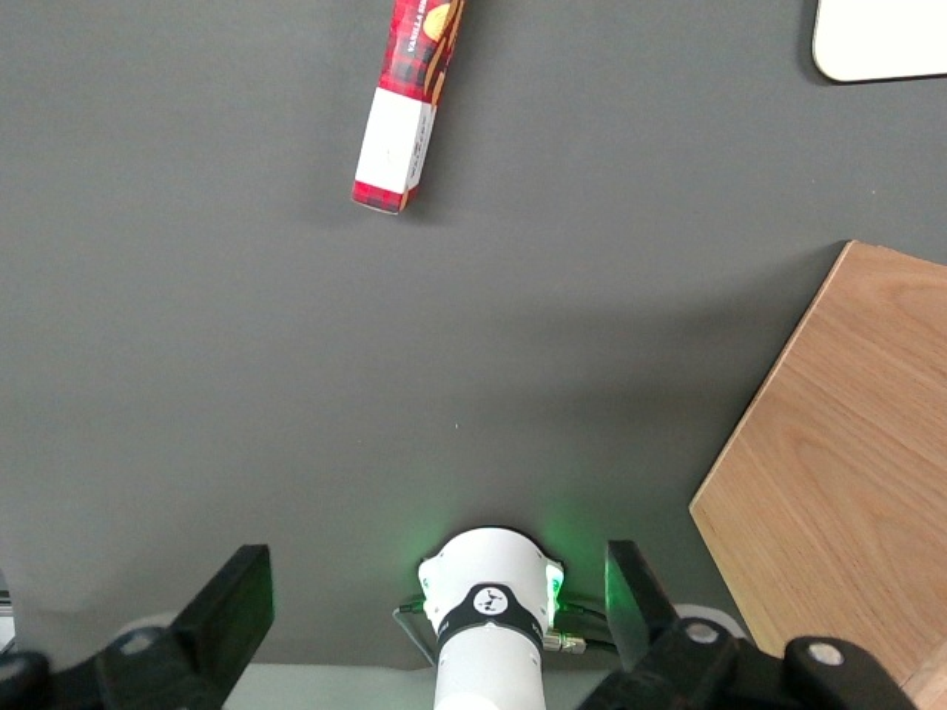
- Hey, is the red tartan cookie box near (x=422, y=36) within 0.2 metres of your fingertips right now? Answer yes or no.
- No.
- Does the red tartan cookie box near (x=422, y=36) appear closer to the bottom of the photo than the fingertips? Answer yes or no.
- No.
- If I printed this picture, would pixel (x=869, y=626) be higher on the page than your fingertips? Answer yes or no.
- No.
